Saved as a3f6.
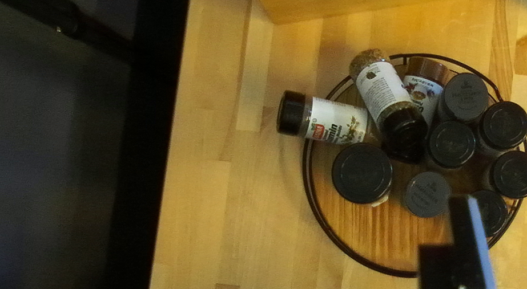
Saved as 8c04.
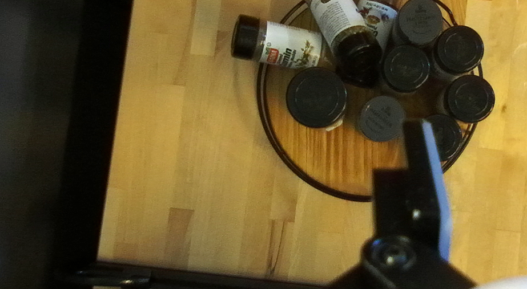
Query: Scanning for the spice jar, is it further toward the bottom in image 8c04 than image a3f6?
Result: No.
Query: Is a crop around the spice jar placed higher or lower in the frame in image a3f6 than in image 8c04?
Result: Lower.
